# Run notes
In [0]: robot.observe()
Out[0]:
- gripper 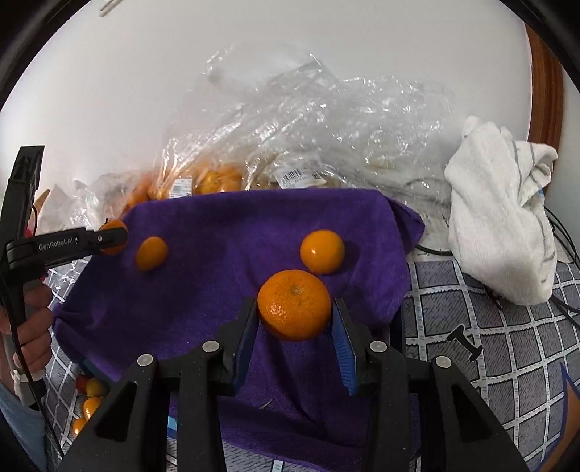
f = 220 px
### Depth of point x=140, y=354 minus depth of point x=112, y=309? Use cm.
-3.6 centimeters

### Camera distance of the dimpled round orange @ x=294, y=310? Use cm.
10.3 centimeters

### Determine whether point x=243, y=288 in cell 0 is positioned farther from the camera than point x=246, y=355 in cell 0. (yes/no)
yes

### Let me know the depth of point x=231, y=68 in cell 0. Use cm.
25.2 centimeters

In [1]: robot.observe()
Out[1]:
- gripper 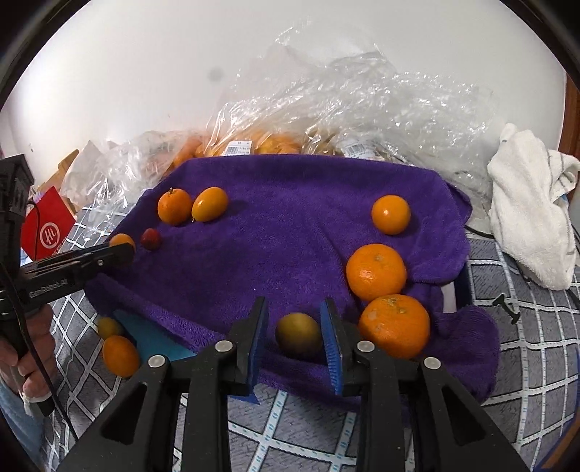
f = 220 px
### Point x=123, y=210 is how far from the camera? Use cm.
27.8 centimeters

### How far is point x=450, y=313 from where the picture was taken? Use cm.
11.2 centimeters

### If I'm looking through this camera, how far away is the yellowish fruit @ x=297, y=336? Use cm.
10.8 centimeters

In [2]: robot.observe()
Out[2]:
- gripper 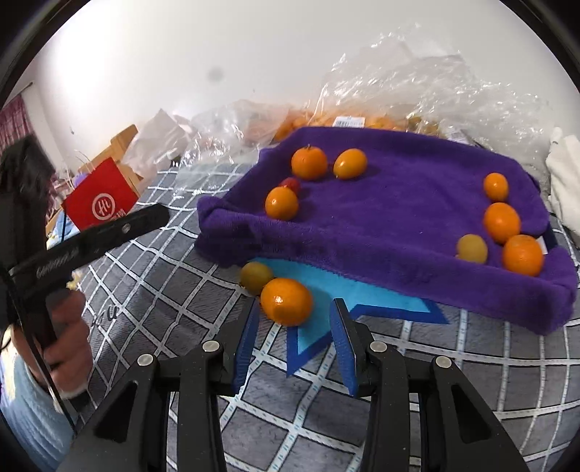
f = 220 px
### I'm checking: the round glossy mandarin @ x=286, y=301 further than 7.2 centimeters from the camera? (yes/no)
yes

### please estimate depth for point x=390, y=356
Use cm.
7.2 centimeters

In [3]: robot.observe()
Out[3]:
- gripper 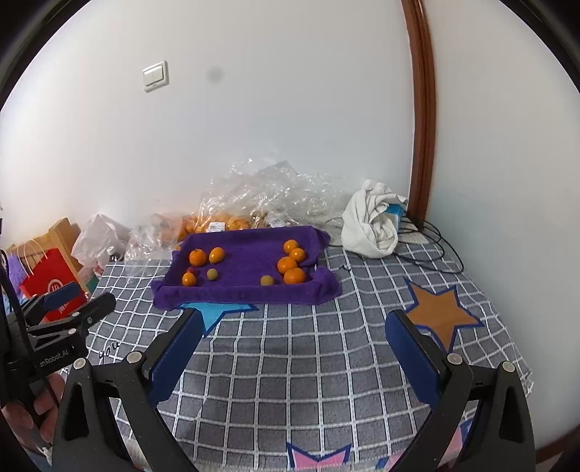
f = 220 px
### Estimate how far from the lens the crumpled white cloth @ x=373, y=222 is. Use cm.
50.3 centimeters

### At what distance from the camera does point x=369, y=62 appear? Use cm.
45.8 centimeters

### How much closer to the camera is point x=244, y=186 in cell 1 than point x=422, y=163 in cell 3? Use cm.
33.6 centimeters

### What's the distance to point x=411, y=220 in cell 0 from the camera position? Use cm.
18.1 centimeters

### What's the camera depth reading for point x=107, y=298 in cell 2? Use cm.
19.4 centimeters

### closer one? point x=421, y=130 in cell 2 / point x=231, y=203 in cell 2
point x=231, y=203 in cell 2

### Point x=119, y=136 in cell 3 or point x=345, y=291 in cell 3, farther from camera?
point x=119, y=136 in cell 3

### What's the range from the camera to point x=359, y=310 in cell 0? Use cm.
13.4 centimeters

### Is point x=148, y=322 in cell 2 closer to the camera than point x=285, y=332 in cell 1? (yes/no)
no

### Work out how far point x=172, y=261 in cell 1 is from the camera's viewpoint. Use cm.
19.2 centimeters

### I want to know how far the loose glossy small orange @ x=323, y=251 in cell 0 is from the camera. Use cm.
16.2 centimeters

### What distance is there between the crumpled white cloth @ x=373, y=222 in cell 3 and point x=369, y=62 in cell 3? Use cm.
47.8 centimeters

